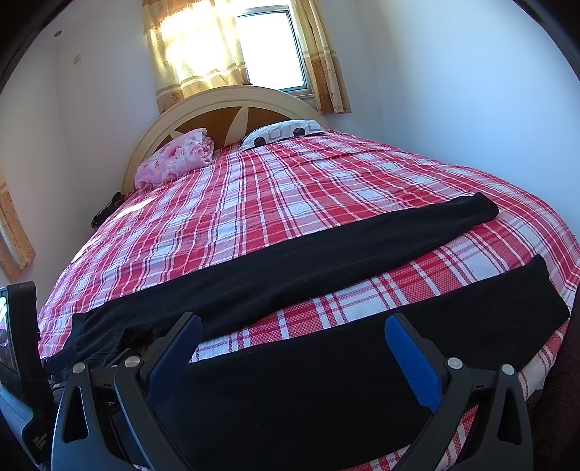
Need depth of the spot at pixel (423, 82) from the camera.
roughly 43.8 inches
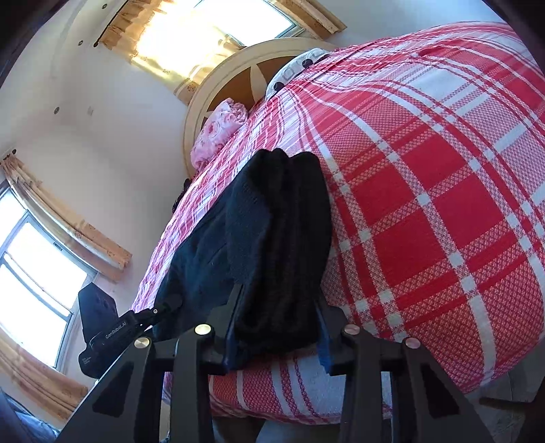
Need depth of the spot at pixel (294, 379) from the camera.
roughly 4.2 inches
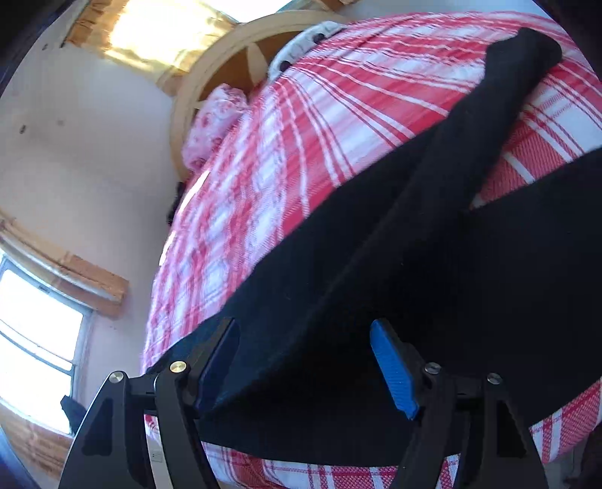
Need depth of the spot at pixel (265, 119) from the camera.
roughly 26.4 inches
